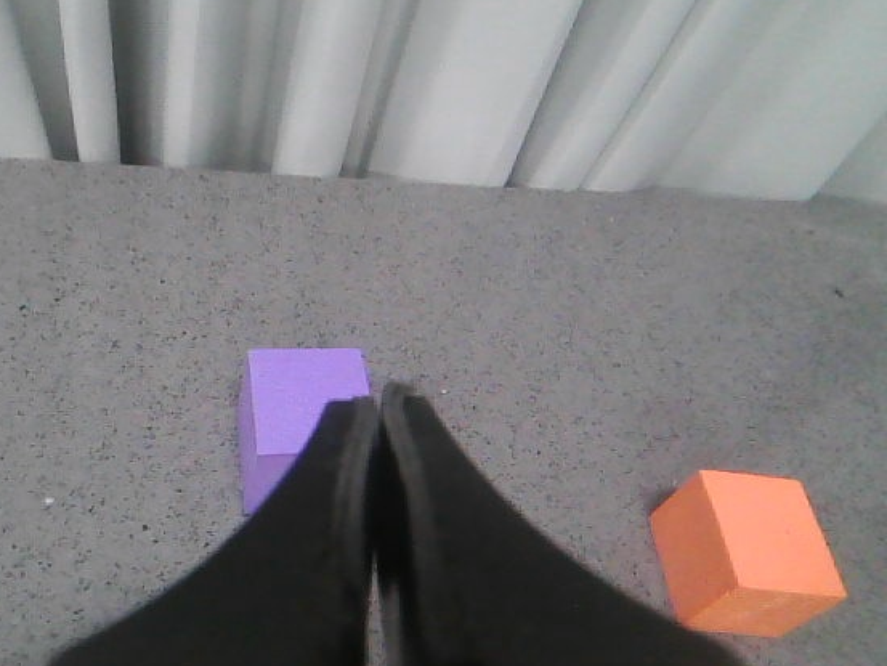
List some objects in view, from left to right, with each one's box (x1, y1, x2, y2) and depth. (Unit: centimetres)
purple cube: [239, 348, 369, 514]; 39.4 cm
orange cube: [651, 470, 847, 637]; 38.6 cm

